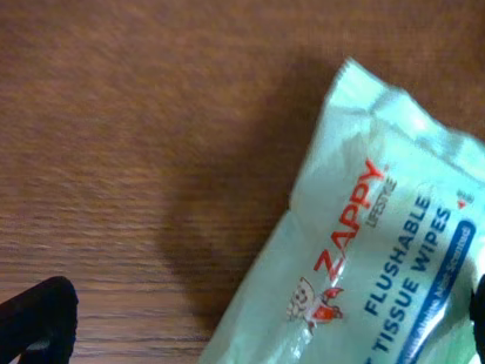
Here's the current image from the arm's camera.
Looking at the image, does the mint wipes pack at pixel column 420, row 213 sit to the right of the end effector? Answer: yes
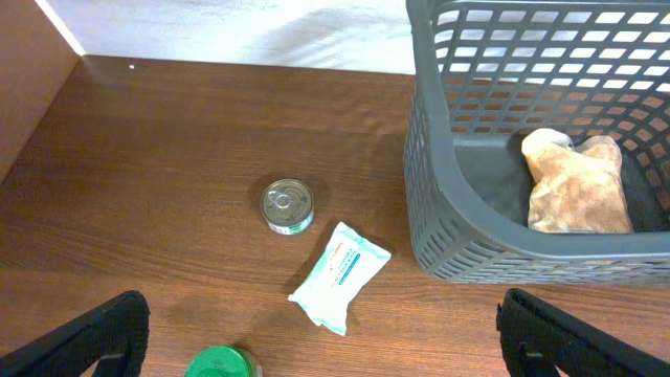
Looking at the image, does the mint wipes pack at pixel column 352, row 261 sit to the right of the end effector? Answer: yes
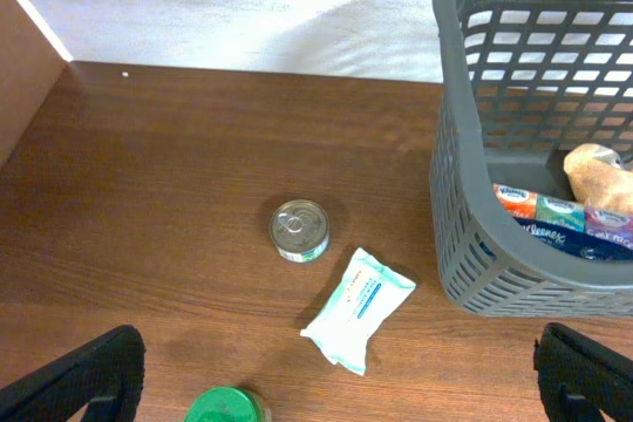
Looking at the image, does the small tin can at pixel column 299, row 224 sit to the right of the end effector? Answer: no
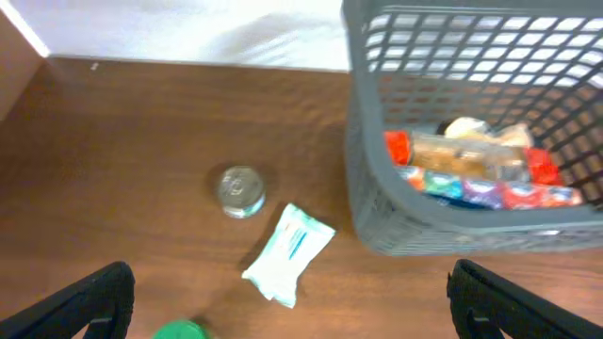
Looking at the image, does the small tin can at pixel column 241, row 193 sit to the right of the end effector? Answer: no
